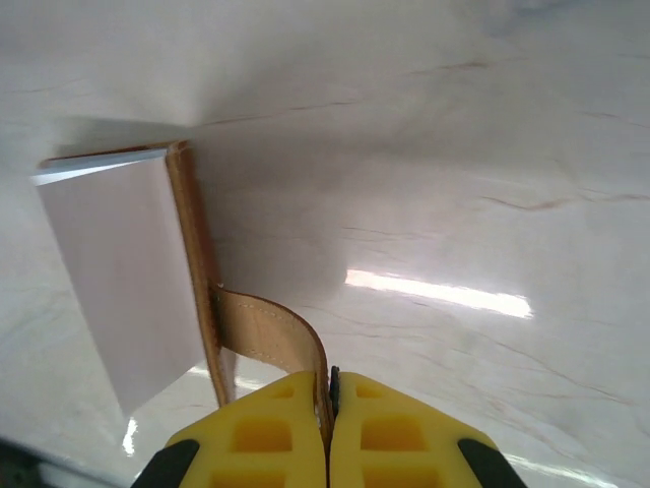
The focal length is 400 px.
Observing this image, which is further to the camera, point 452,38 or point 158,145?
point 158,145

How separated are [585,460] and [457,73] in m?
0.170

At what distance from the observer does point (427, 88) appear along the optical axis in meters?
0.135

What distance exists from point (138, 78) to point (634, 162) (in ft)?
0.607

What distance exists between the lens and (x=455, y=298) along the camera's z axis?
0.161 meters

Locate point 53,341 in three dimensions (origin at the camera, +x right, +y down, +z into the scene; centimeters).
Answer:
(-16.8, 6.0, 24.9)

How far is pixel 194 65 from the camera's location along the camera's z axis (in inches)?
6.14

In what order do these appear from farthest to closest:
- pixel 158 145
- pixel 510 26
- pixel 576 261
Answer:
pixel 158 145, pixel 576 261, pixel 510 26

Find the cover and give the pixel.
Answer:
[193,265]

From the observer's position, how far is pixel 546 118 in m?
0.129

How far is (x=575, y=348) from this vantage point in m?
0.154

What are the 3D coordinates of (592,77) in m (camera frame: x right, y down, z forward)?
(0.083, -0.051, 0.121)

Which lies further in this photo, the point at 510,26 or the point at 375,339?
the point at 375,339

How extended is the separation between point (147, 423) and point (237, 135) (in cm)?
19.7

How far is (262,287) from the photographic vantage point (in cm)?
18.6

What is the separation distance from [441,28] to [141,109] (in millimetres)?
124

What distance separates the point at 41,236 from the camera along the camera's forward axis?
21.7 cm

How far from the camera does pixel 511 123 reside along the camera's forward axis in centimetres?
13.2
